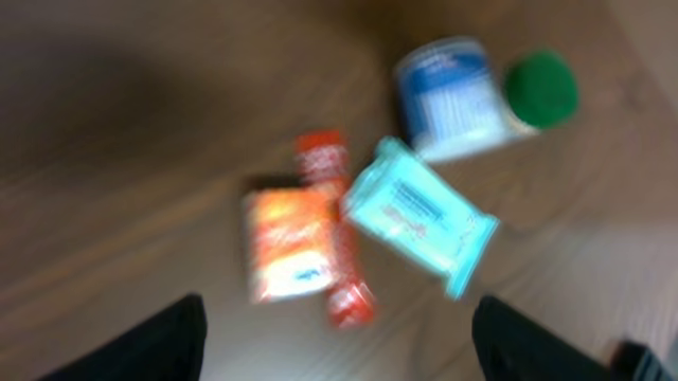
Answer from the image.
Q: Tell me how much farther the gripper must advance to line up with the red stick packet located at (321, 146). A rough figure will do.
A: Still 21 centimeters.
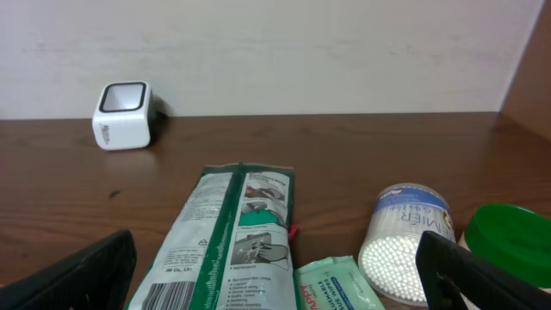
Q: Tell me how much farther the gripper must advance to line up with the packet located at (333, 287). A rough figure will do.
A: Still 10 centimeters.
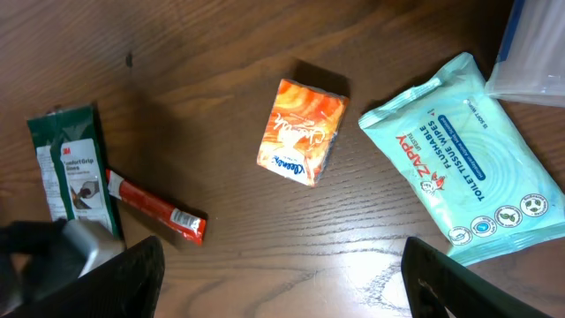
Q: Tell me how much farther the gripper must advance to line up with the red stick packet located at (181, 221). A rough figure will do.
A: Still 18 centimeters.
